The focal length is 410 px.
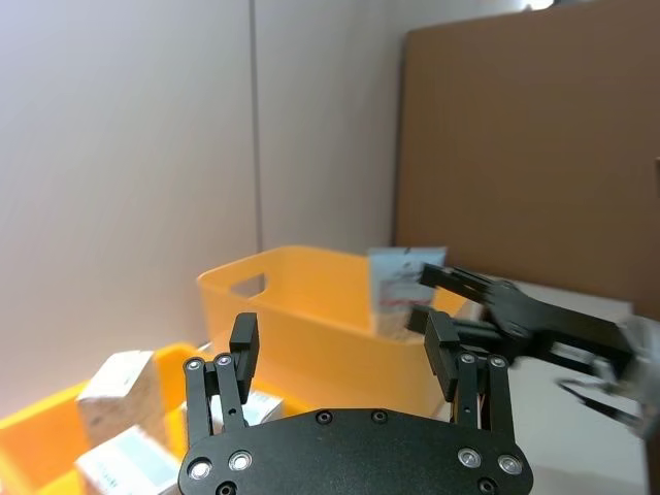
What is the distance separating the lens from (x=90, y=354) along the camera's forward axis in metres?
0.439

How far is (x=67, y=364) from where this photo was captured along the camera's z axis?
1.378 ft

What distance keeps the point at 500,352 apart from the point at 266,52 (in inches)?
19.93

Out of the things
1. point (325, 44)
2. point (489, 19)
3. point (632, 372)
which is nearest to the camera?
point (632, 372)

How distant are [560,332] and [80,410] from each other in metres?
0.340

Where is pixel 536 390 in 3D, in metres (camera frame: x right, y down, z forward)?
(0.252, 0.171, 0.488)

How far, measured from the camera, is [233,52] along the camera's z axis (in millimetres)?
527

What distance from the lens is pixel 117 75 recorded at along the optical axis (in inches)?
16.24

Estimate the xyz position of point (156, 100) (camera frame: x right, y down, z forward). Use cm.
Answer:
(-19.4, -16.7, 45.3)

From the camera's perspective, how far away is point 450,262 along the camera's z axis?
927mm

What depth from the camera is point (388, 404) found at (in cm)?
37.3

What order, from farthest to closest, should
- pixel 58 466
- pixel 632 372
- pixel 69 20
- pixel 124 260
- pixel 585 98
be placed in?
pixel 585 98
pixel 124 260
pixel 69 20
pixel 58 466
pixel 632 372

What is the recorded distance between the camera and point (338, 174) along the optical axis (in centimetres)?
77.3

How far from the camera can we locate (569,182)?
75.6 cm

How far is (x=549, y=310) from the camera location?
0.292 m

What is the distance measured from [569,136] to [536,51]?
17.0 cm

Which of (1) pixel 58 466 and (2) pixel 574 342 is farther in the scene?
(1) pixel 58 466

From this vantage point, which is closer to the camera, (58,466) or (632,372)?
(632,372)

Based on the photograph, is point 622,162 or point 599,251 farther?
point 599,251

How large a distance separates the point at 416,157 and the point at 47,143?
2.371 feet

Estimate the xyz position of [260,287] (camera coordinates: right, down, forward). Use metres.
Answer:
(-0.106, 0.058, 0.630)

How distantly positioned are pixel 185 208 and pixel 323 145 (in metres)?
0.301

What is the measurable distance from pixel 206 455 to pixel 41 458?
305 mm
